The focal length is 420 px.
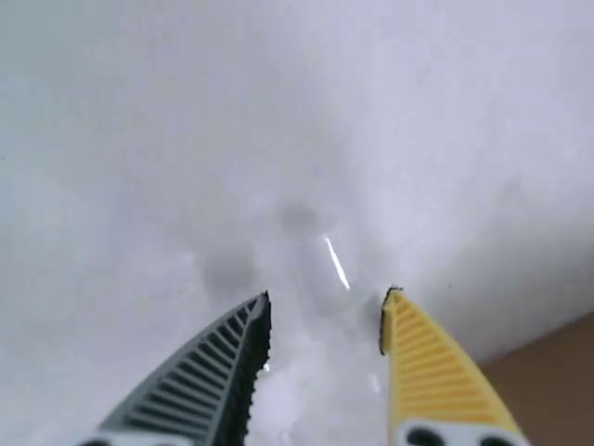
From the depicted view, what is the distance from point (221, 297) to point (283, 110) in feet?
0.21

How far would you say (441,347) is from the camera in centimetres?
10.3

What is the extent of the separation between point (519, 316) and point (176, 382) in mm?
118

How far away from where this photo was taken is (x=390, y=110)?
127mm

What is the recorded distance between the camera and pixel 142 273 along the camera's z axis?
0.13 metres

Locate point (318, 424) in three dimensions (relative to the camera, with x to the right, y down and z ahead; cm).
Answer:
(1.1, 7.5, 15.5)

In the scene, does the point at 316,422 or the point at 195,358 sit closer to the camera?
the point at 195,358

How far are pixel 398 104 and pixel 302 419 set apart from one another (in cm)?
11.4

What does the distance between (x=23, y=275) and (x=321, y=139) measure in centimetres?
10.2

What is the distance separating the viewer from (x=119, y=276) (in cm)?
13.4

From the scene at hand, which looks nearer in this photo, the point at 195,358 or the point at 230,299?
the point at 195,358

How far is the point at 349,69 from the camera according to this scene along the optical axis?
12.4 centimetres

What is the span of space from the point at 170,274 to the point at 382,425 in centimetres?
9.5

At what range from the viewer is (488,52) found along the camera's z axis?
0.409 feet

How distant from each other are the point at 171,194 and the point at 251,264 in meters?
0.03

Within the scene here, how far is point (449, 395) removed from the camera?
0.09m

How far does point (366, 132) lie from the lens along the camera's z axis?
128mm

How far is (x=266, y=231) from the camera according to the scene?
13.3 centimetres

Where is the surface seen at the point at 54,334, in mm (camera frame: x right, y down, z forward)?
(-77, 38, 139)

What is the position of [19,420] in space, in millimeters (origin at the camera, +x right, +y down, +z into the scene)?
(-94, 70, 147)
